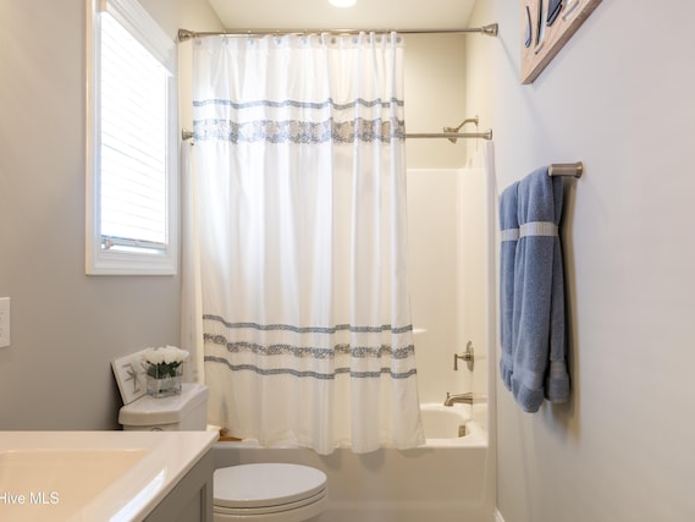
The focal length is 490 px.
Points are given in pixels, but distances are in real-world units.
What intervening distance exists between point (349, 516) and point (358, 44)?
2155 millimetres

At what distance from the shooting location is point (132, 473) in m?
0.82

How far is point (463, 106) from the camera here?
10.2 feet

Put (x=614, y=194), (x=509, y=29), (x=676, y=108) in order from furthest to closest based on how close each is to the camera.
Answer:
(x=509, y=29) > (x=614, y=194) > (x=676, y=108)

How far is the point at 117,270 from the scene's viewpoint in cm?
163

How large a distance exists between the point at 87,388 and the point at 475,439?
1.70m

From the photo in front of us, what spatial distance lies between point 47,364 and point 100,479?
1.60 ft

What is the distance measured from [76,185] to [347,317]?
1222 millimetres

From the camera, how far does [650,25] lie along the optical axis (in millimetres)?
949

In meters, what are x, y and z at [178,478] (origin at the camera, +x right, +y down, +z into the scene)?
(-0.29, 0.38, 0.84)

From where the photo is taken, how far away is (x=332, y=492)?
2253 mm

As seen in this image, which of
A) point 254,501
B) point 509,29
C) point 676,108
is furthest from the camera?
point 509,29

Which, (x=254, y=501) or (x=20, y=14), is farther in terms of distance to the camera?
(x=254, y=501)

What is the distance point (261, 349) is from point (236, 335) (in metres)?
0.13

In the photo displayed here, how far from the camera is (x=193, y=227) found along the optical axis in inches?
88.4

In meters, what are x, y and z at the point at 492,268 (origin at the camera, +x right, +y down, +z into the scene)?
(0.69, 0.03, 2.32)

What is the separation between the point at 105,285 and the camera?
1.58 m

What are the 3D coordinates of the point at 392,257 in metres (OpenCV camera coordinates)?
(0.20, -0.02, 2.14)

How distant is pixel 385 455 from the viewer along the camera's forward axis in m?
2.25

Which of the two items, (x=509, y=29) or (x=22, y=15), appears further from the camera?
(x=509, y=29)

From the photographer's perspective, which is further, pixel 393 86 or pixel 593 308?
pixel 393 86

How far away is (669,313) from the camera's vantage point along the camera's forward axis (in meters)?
0.90

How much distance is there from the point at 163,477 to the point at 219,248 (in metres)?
1.48
